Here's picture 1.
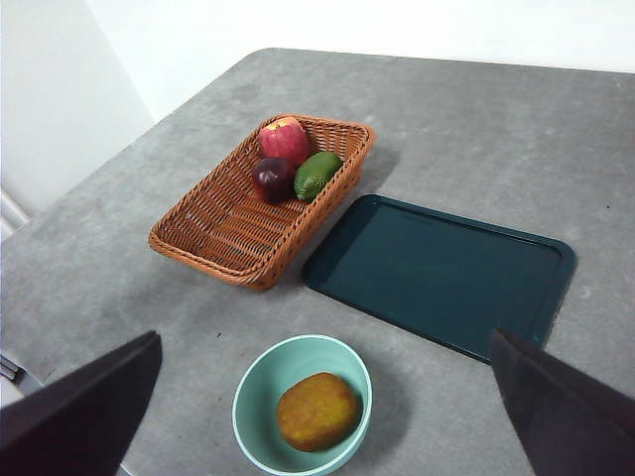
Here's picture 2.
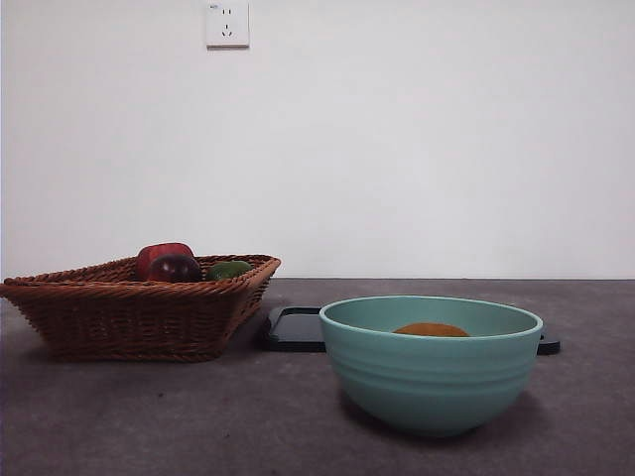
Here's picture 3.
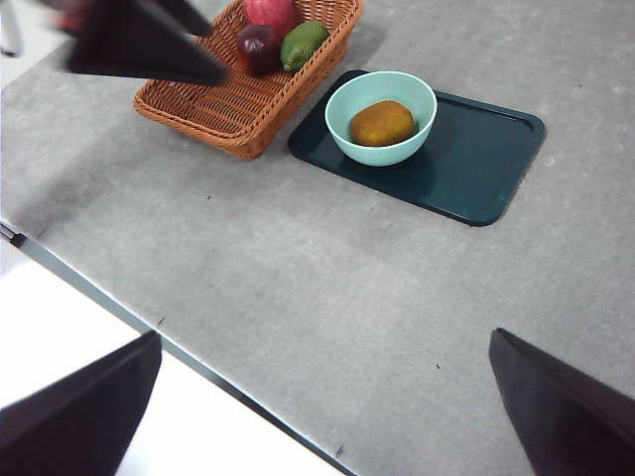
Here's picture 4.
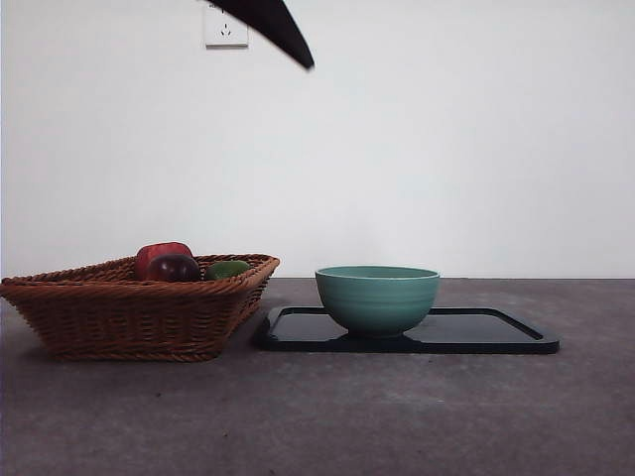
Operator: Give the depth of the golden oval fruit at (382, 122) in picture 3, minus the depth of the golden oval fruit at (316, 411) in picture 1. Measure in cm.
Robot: 11.2
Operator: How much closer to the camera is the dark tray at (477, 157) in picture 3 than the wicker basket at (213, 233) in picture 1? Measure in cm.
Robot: 11.5
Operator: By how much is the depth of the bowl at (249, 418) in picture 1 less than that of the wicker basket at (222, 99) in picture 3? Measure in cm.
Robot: 21.9
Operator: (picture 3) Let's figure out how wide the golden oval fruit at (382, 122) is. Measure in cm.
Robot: 6.9
